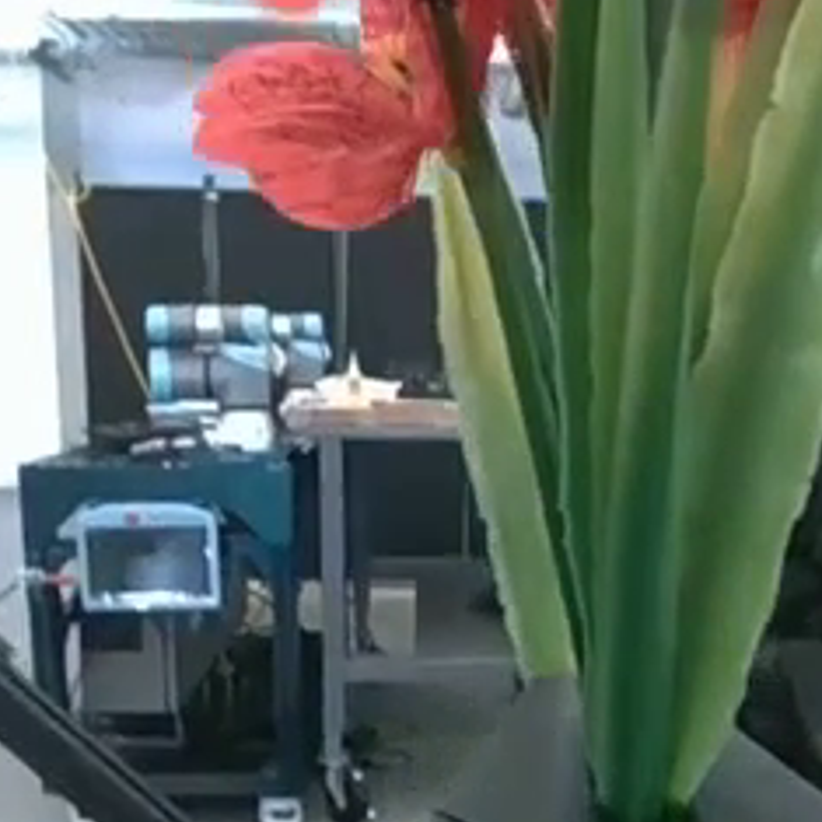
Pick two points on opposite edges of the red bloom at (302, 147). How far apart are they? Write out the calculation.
Real size ≈ 1.8 cm
Opposite edges: (268, 198), (364, 60)
Size in pixels = √((364 − 268)² + (198 − 60)²) = 168 px
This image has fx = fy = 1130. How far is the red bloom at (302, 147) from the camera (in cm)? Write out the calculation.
Distance = focal length × real size ÷ size in pixels = 1130 × 1.8 ÷ 168 = 12.1 cm
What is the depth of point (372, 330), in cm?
430.5
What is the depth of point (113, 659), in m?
2.486
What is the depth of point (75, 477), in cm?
238.1
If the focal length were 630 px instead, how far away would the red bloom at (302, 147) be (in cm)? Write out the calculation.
Distance = focal length × real size ÷ size in pixels = 630 × 1.8 ÷ 168 = 6.8 cm
